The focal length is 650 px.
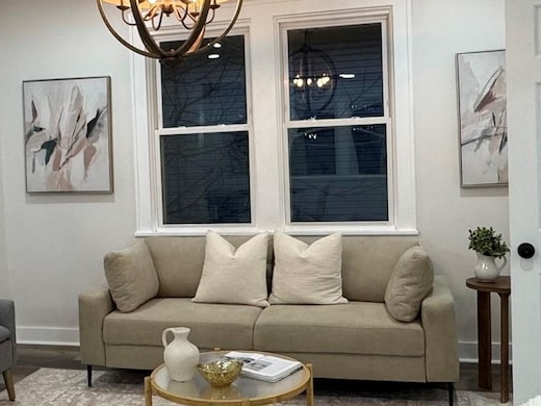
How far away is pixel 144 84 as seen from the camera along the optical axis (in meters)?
4.73

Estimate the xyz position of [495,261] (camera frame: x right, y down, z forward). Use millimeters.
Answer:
(1461, 381, 4274)

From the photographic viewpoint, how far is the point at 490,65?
13.8 ft

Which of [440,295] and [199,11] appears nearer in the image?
[199,11]

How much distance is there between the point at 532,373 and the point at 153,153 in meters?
2.96

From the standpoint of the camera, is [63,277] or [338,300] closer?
[338,300]

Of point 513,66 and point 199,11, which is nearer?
point 199,11

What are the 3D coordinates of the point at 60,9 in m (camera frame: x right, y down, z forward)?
(-1.57, -1.44, 4.84)

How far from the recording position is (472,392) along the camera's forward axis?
12.5 ft

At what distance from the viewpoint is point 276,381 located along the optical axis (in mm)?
2930

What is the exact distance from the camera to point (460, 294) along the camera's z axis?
14.3ft

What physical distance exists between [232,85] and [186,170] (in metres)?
0.71

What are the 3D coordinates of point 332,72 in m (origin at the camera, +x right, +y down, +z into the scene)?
(0.43, -0.91, 4.57)

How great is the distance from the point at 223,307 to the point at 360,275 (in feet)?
2.93

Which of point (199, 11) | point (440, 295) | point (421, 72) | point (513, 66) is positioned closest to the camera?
point (199, 11)

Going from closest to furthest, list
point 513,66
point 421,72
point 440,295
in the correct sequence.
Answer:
point 513,66
point 440,295
point 421,72

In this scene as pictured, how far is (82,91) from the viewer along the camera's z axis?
4813 millimetres

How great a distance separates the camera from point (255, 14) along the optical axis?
14.9 feet

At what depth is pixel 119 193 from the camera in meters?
4.84

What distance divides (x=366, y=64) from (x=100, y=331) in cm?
250

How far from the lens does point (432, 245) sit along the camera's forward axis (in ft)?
14.4

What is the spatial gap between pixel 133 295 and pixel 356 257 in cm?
143

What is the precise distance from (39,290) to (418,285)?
2.99 m
